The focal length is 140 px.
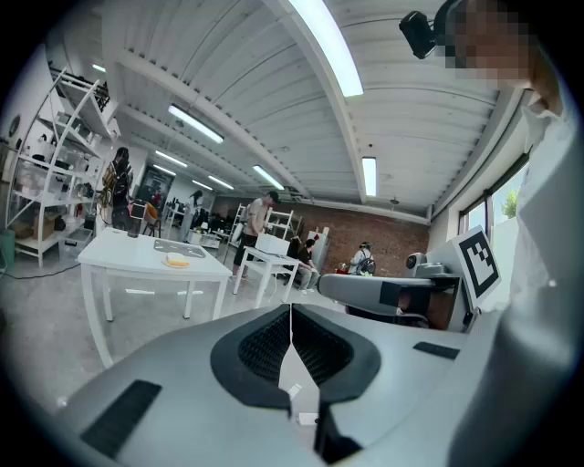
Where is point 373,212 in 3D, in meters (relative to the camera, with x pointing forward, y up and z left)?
(3.389, 0.608, -2.245)

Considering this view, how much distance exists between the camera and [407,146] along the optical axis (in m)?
1.50

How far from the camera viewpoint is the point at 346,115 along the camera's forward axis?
1371 millimetres

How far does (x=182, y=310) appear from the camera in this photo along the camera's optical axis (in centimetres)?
115.3

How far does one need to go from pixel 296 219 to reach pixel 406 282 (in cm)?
470.5

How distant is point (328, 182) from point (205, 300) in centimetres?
381.0

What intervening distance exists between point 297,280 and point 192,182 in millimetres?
6277

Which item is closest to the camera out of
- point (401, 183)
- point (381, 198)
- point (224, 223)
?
point (401, 183)

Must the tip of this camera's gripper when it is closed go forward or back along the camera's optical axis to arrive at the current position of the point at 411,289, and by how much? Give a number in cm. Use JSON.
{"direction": "back", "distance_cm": 2.5}

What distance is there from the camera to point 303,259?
339.0 cm

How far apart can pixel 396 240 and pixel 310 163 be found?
9.817 ft

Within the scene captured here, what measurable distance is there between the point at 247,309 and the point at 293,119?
298.4 cm

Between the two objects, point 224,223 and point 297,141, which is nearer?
point 297,141

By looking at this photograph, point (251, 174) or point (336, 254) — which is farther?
point (251, 174)

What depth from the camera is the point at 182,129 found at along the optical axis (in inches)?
99.57

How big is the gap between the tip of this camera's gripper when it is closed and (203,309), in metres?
1.80

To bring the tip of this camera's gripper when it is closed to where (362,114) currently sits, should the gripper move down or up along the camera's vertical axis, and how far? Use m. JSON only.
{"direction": "up", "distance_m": 1.639}

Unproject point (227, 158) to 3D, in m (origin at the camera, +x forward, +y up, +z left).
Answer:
(3.808, 2.399, 1.969)

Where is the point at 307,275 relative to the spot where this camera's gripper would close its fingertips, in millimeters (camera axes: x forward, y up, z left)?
(2932, -864, -386)

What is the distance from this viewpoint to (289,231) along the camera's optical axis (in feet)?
15.76

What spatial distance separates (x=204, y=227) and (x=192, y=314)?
3.29m

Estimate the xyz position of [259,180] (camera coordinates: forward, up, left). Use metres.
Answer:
(5.007, 2.077, 1.177)

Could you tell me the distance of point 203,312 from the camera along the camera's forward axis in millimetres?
1292

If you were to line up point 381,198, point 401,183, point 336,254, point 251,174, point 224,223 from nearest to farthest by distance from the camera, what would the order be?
point 401,183 < point 381,198 < point 336,254 < point 251,174 < point 224,223

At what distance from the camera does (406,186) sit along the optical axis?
93.52 inches

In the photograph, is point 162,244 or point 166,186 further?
point 166,186

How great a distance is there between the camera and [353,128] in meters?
1.64
